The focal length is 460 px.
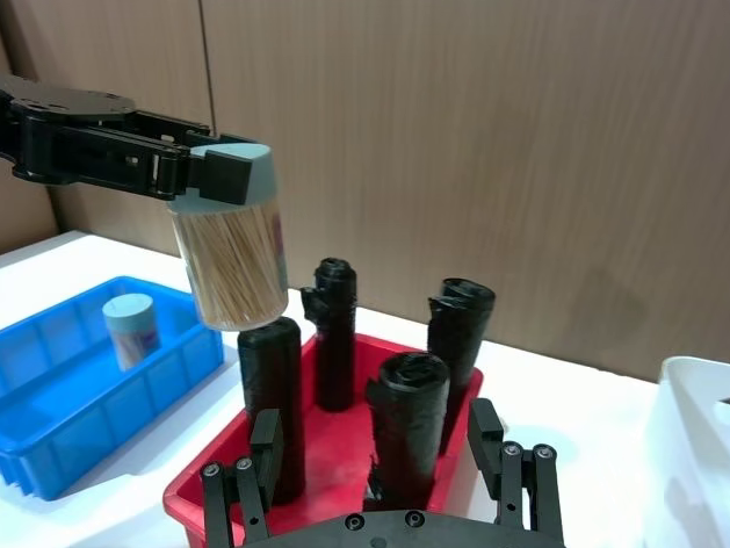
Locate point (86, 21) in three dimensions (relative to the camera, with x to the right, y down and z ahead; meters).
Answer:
(-0.415, -0.377, 0.675)

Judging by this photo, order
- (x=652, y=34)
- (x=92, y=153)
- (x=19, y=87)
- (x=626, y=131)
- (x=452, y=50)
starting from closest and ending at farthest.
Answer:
(x=92, y=153) → (x=19, y=87) → (x=652, y=34) → (x=626, y=131) → (x=452, y=50)

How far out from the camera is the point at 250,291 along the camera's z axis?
0.691 ft

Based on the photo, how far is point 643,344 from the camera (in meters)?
0.525

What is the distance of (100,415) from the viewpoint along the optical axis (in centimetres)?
39.3

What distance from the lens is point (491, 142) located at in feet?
1.665

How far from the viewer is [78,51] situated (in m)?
0.704

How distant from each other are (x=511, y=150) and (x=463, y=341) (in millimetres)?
240

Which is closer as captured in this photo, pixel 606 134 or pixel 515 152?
pixel 606 134

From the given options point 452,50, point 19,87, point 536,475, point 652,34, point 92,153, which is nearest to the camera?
point 536,475

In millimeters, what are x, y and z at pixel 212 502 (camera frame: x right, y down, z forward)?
(-42, 63, 124)

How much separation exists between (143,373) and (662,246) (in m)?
0.535

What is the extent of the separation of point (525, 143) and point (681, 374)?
269mm

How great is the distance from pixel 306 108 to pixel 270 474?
0.527 m

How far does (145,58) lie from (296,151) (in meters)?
0.274

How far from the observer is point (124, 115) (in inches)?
7.22

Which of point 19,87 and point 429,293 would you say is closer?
point 19,87

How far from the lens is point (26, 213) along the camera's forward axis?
821 millimetres

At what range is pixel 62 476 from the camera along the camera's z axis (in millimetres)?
374

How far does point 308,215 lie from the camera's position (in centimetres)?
65.1

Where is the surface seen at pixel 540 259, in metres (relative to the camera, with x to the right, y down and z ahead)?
(0.206, -0.017, 0.535)

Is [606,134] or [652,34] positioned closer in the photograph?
[652,34]

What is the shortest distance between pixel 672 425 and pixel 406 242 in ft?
1.159
